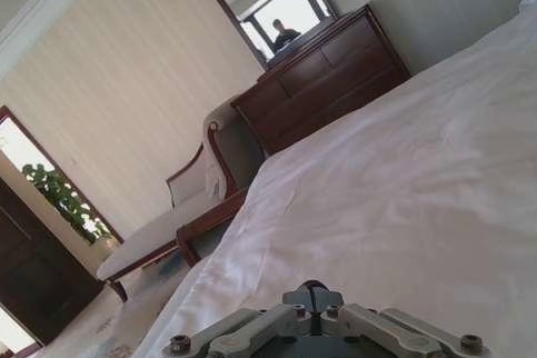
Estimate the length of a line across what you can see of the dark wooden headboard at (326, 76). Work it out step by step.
Physical size ≈ 110.0 cm
Edge pixels: (249, 123), (387, 40)
Size in the image = √((387 - 249)² + (123 - 40)²) = 161 px
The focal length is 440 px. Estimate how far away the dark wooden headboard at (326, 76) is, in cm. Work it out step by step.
Depth = focal length · physical size / size in the image = 440 · 110.0 / 161 = 300.6 cm
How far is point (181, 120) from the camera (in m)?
3.79
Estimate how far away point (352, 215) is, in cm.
77.3
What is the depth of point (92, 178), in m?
4.23
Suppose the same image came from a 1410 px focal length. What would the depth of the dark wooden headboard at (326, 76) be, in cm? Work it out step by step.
Depth = focal length · physical size / size in the image = 1410 · 110.0 / 161 = 963.4 cm
